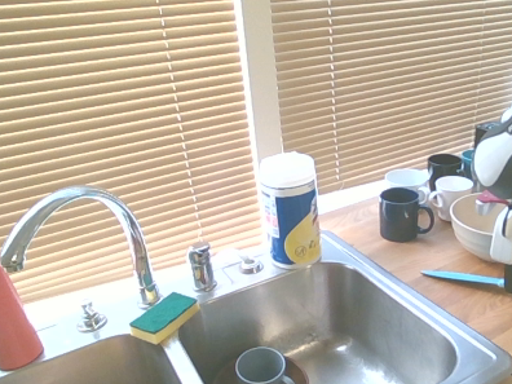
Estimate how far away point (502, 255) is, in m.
0.776
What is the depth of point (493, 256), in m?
0.786
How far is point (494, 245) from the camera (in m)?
0.780
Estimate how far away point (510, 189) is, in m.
0.658
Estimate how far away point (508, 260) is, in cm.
77.2
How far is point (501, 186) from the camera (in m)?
0.663
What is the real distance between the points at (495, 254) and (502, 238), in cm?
2.8
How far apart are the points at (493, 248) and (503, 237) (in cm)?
2.6
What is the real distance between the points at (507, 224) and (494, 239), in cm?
3.3
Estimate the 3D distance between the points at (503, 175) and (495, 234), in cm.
15.4
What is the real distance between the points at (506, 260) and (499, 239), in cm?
3.3
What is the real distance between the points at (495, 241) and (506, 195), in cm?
13.1
